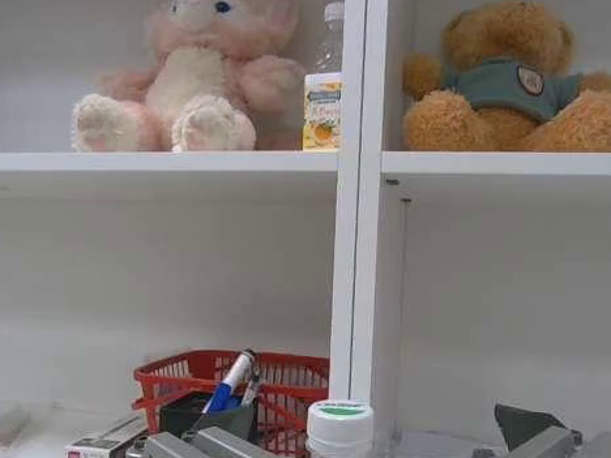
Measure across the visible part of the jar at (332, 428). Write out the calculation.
Actual size ≈ 3.1 cm
Opposite edges: (307, 428), (372, 428)
Size in pixels = 372 - 307 = 65 px
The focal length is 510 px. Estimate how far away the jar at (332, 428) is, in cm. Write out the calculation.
Distance from the camera = focal length · actual size / size in pixels = 510 · 3.1 / 65 = 24.3 cm
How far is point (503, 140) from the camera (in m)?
0.517
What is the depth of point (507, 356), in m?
0.664
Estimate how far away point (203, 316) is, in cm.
73.8
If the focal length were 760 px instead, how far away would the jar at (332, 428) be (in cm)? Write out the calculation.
Distance from the camera = focal length · actual size / size in pixels = 760 · 3.1 / 65 = 36.2 cm
